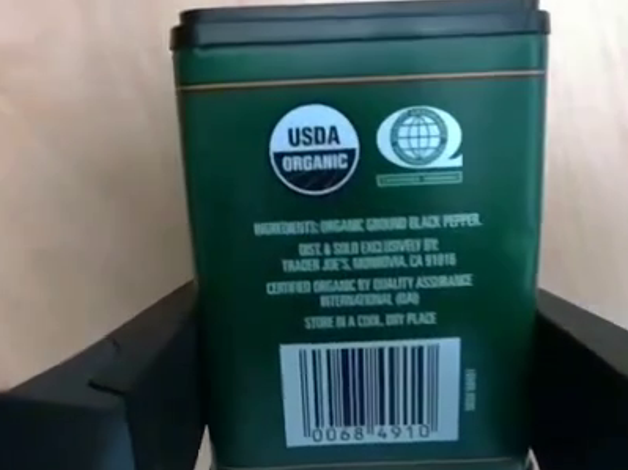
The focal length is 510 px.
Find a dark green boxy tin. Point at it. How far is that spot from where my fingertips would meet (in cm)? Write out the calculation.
Where the fingertips would meet: at (363, 293), depth ≈ 10.9 cm
Dark green boxy tin: at (362, 107), depth ≈ 7.3 cm
Ahead = object depth − fingertip depth = 7.3 − 10.9 = -3.6 cm
Right of the fingertips ≈ -0.4 cm
Down from the fingertips ≈ -3.3 cm
Total distance = √(ahead² + right² + down²) = √((-3.6)² + (-0.4)² + (-3.3)²) = 4.9 cm
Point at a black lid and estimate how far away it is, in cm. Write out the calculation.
Pixel: (460, 16)
Edges: (171, 30), (547, 14)
Size in pixels = √((547 − 171)² + (30 − 14)²) = 376 px
Physical size ≈ 5.4 cm
Depth = focal length × physical size / size in pixels = 510 × 5.4 / 376 = 7.3 cm
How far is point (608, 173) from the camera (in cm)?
10.7
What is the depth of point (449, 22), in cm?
7.1
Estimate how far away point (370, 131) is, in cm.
7.4
